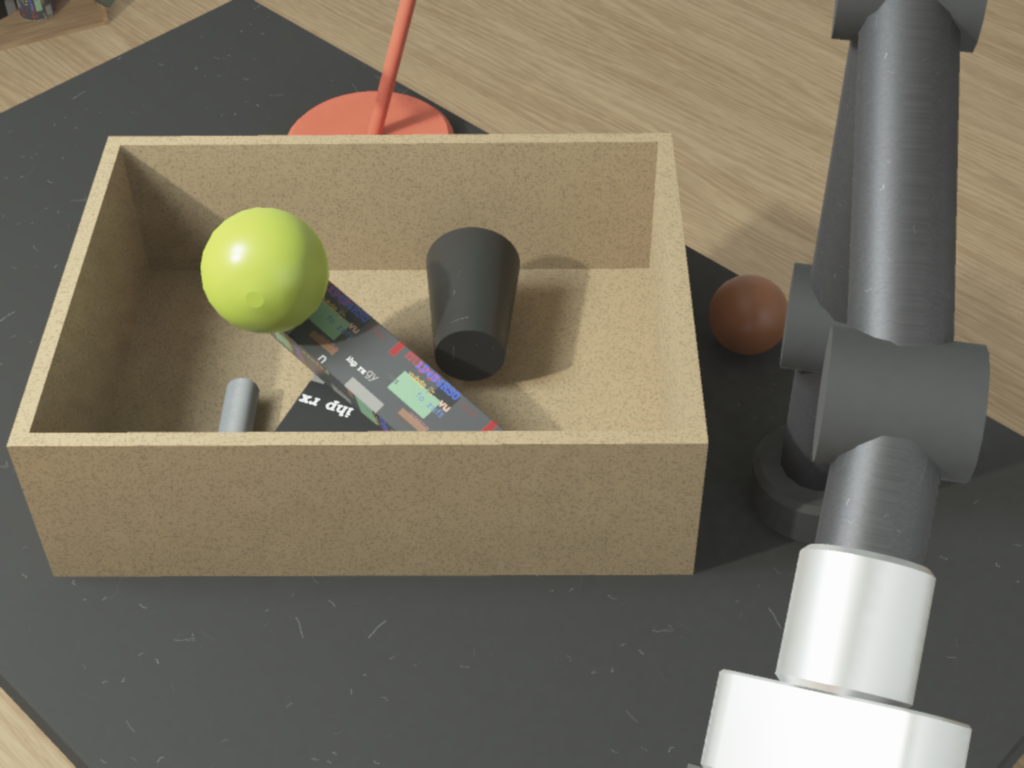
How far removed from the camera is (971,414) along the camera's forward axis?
2.097 ft

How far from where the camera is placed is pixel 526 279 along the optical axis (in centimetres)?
114.3

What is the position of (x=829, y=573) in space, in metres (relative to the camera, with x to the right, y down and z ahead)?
(0.133, 0.080, 0.638)

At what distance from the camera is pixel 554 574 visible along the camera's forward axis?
3.109ft

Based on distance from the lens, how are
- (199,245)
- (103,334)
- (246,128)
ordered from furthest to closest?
(246,128) > (199,245) > (103,334)

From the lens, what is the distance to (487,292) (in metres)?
1.04

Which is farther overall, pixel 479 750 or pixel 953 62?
pixel 479 750

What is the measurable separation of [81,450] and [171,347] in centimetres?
23.4

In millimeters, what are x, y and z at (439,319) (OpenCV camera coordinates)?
(-50, -44, 1038)

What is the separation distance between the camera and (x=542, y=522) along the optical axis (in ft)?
2.99

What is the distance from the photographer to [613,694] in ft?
2.90

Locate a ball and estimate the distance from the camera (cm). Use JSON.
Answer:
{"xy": [748, 314], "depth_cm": 104.7}

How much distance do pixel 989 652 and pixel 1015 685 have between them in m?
0.03

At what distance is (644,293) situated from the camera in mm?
1130

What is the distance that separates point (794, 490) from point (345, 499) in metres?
0.28

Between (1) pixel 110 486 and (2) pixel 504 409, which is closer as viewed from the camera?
(1) pixel 110 486

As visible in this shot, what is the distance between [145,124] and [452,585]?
0.57 meters

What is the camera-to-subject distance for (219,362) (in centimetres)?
108.3
